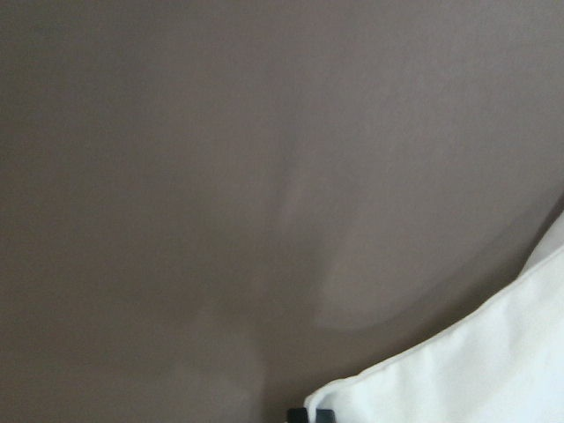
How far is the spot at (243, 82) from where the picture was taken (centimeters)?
18.6 cm
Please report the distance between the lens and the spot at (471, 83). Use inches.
8.2 in
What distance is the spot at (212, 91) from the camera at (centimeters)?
18.3 cm
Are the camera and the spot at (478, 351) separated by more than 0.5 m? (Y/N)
N
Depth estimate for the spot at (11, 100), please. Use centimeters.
16.6 cm
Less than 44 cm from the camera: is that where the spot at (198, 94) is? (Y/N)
Y
